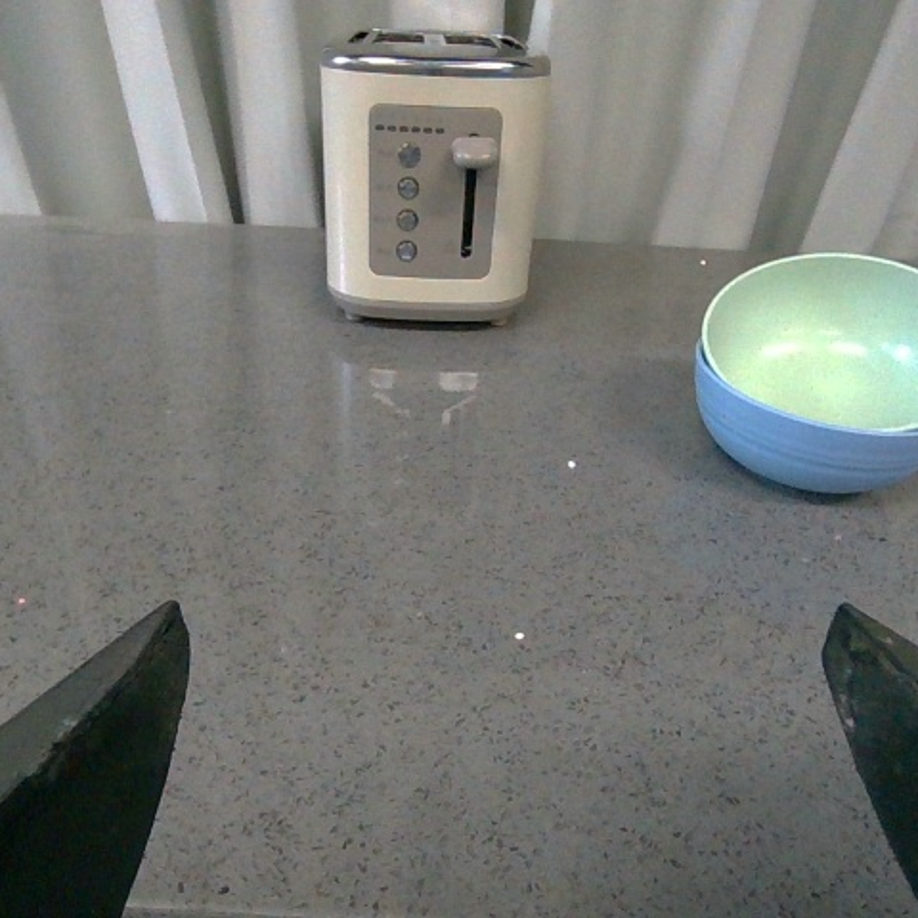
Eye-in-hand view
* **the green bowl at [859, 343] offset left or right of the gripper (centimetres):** right by 23.3
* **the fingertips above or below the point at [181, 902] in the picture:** above
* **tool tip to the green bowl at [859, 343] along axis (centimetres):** 32.4
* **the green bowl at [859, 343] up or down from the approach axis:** down
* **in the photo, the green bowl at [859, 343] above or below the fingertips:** above
